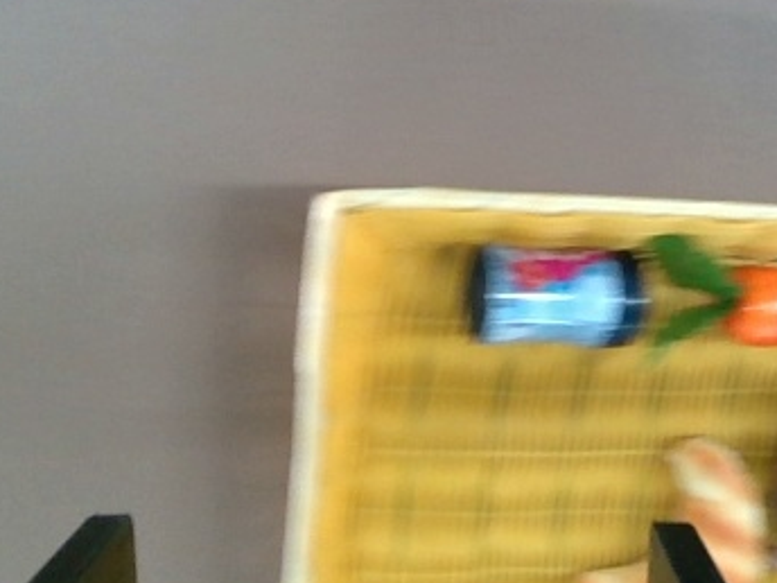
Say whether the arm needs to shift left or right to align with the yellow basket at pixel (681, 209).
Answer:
I'd say right.
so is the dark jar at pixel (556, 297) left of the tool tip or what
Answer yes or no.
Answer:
no
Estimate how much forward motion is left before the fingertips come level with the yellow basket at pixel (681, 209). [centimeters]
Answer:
About 23.1 centimeters, forward only.
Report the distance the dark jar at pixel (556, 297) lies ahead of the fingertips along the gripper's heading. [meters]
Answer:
Around 0.237 meters to go.
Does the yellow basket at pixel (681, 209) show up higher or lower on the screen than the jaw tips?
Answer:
In the shot, the yellow basket at pixel (681, 209) appears higher than the jaw tips.
